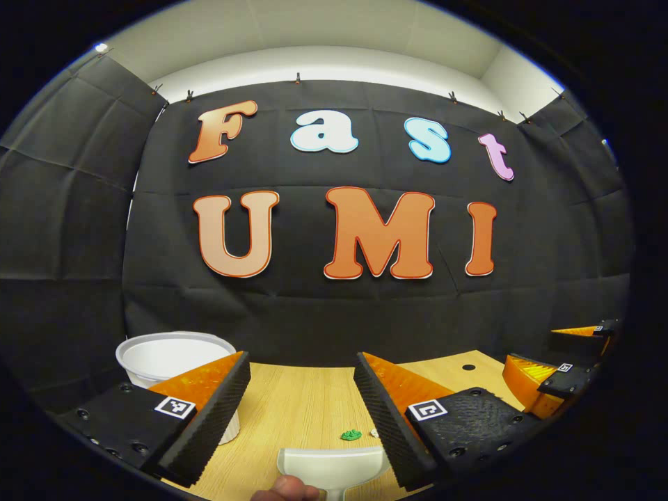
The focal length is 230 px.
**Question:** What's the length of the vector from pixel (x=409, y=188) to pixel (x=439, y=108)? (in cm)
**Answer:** 50.9

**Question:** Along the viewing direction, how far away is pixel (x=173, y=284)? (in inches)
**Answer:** 20.1

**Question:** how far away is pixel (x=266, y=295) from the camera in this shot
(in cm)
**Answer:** 53.6

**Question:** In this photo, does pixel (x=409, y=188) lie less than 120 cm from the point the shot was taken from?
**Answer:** Yes.

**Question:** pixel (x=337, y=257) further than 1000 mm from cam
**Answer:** No.

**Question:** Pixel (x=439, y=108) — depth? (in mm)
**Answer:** 655

